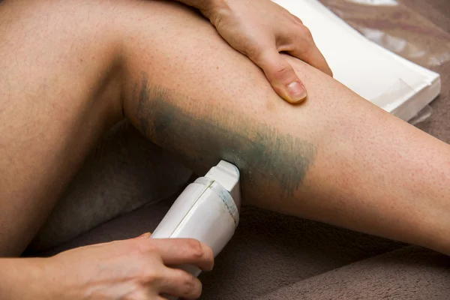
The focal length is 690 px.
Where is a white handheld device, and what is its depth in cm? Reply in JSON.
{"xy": [205, 210], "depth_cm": 63.0}
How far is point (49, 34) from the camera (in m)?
0.680
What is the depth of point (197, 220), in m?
0.622
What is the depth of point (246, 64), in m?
0.687
